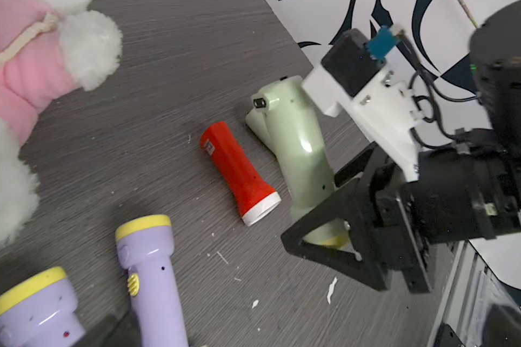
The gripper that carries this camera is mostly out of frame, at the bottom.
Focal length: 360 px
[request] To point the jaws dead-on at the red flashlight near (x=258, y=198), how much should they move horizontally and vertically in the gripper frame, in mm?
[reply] 53 mm left, then 166 mm down
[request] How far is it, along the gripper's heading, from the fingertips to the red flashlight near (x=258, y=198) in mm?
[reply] 266 mm
